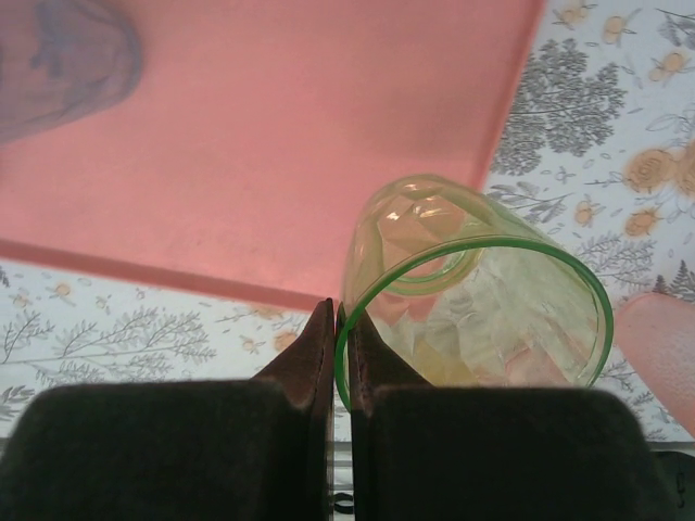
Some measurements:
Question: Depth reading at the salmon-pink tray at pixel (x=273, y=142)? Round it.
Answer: 27 centimeters

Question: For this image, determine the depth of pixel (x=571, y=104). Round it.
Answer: 27 centimeters

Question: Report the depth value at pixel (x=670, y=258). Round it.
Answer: 32 centimeters

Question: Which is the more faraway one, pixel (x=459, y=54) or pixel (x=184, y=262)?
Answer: pixel (x=184, y=262)

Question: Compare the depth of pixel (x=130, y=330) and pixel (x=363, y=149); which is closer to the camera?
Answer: pixel (x=363, y=149)

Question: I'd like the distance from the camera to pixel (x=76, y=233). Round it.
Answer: 28 centimeters

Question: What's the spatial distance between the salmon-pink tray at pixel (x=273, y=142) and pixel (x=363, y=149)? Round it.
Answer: 6 centimeters

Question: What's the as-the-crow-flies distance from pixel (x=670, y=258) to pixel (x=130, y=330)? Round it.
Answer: 41 centimeters

